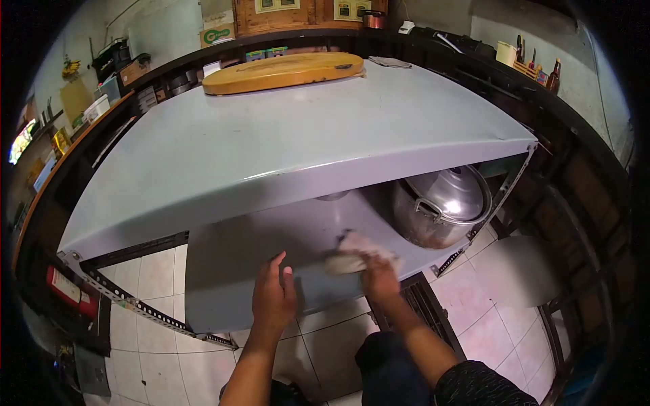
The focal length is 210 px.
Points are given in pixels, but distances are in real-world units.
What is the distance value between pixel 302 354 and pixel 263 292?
19.96 inches

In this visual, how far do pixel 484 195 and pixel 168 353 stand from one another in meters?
1.344

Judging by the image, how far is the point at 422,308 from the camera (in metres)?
0.760

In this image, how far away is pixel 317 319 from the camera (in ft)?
2.398

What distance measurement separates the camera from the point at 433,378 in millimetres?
264

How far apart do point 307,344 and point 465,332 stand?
679 mm

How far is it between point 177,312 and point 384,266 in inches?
36.52

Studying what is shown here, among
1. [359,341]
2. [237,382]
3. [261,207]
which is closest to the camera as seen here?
[261,207]

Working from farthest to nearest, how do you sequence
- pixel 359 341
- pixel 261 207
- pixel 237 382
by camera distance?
pixel 359 341 > pixel 237 382 > pixel 261 207

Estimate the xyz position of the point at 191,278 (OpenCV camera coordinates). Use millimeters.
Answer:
(-417, 210, 531)

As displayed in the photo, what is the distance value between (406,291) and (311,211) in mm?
541

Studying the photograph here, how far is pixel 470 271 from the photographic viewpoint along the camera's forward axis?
2.660 feet

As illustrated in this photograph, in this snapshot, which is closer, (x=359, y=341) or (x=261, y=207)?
(x=261, y=207)

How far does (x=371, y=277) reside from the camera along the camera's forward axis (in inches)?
19.53

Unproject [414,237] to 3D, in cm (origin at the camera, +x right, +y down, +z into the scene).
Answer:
(26.0, 7.6, 56.1)

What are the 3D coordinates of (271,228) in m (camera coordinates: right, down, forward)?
(-0.167, 0.054, 0.637)

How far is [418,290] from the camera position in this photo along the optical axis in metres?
0.799

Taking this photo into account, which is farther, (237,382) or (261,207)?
(237,382)

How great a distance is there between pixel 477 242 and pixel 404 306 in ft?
2.595

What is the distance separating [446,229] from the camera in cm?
50.6

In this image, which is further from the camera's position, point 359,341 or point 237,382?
point 359,341

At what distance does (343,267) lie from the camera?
0.525 m

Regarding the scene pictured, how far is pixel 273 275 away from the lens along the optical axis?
340 mm
